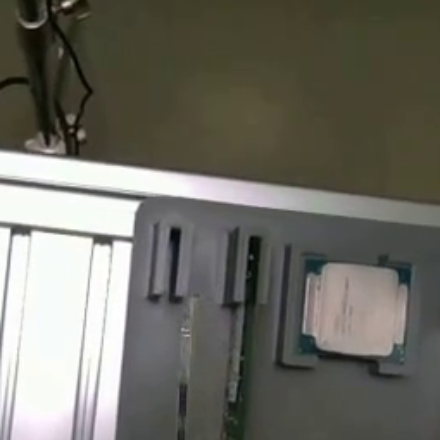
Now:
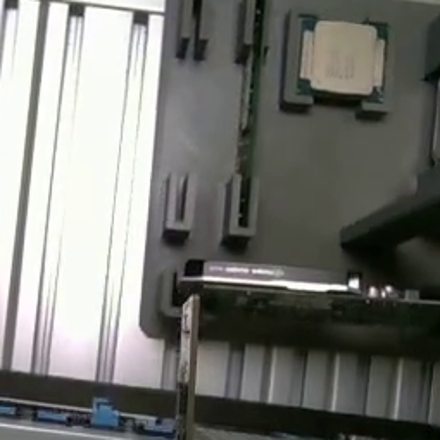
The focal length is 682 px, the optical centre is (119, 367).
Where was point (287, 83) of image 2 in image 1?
[286, 338]
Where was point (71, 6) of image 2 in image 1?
[14, 228]
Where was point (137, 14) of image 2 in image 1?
[98, 238]
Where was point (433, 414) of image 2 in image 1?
out of view
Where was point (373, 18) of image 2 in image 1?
[394, 256]
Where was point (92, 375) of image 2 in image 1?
out of view
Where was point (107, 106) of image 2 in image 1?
[60, 356]
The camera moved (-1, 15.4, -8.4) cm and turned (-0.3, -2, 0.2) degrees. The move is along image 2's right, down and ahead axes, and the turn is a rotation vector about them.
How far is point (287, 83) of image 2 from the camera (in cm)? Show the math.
In image 1: (286, 338)
Lens distortion: small
Corrected for the turn = (286, 338) rotated by (0.3, 2, -0.2) degrees = (311, 334)
Disparity in y = 334 − 83 = 251 px
Pixels from centre = 334 − 367 = -33 px
Depth = (focal length × move down − pixels from centre × move ahead) ÷ disparity = (682 × 15.4 − (-33) × (-8.4)) ÷ 251 = (10502.8 − 277.2) ÷ 251 = 10225.6 ÷ 251 = 40.7 cm
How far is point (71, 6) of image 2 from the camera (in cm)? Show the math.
In image 1: (14, 228)
Lens distortion: small
Corrected for the turn = (14, 228) rotated by (0.3, 2, -0.2) degrees = (38, 225)
Disparity in y = 225 − 6 = 219 px
Pixels from centre = 225 − 367 = -142 px
Depth = (focal length × move down − pixels from centre × move ahead) ÷ disparity = (682 × 15.4 − (-142) × (-8.4)) ÷ 219 = (10502.8 − 1192.8) ÷ 219 = 9310 ÷ 219 = 42.5 cm
